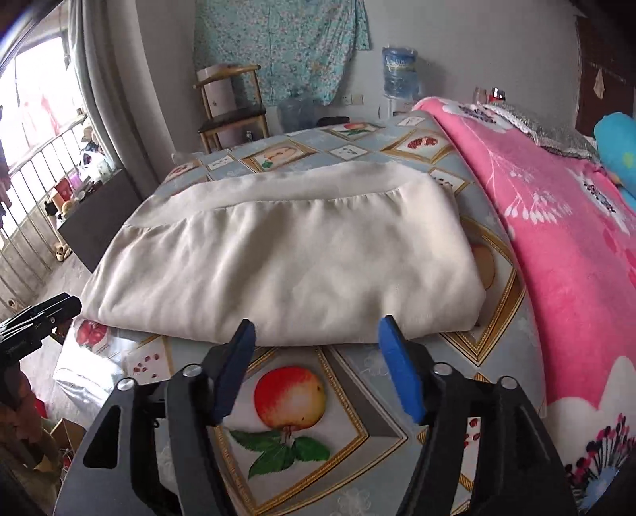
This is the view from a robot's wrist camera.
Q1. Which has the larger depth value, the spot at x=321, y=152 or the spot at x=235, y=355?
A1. the spot at x=321, y=152

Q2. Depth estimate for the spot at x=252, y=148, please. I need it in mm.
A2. approximately 537 millimeters

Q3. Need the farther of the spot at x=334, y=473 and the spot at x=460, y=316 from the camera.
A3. the spot at x=460, y=316

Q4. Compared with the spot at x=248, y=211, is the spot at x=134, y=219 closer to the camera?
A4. no

